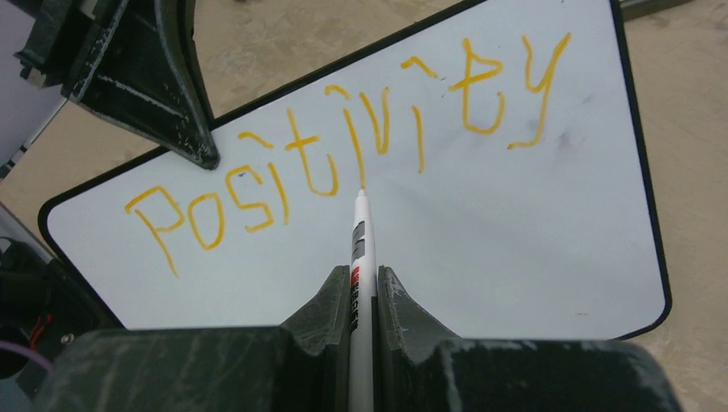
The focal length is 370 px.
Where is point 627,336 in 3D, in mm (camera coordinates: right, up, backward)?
(211, -103, -303)

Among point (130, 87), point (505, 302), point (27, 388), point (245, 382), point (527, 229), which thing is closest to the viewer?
point (245, 382)

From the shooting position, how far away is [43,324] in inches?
18.49

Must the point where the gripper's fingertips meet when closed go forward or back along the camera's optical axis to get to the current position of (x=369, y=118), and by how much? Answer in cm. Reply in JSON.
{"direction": "forward", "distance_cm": 10.1}

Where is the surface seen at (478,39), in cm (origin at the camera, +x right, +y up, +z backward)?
(6.7, 10.7, -23.2)

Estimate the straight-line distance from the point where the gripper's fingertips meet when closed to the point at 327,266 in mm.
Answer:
145

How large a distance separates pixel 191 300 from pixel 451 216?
0.216m

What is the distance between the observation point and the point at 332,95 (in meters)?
0.244

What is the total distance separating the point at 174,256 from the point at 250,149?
0.351ft

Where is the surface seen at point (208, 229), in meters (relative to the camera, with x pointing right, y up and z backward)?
(-0.123, -0.014, -0.279)

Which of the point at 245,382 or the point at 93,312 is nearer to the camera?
the point at 245,382

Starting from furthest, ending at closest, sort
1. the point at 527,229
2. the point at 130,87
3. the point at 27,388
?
the point at 27,388 > the point at 527,229 > the point at 130,87

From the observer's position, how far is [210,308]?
0.301 metres

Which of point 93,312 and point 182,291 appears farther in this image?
point 93,312

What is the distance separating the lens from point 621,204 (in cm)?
26.0

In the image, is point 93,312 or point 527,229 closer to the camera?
point 527,229

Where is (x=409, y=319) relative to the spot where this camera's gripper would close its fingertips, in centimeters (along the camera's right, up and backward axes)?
(1.1, 0.1, 6.0)

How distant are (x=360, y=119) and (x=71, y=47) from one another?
0.162 metres

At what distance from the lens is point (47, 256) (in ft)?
1.673

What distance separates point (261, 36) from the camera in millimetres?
538

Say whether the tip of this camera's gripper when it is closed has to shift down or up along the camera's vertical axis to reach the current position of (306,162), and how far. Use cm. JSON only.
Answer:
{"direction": "up", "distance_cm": 6.0}

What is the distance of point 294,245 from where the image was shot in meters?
0.283

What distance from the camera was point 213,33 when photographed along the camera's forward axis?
563 millimetres

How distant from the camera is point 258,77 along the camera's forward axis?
1.699 feet

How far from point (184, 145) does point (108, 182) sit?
0.269ft

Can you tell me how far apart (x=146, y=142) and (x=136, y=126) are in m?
0.355

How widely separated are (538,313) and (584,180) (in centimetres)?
11.0
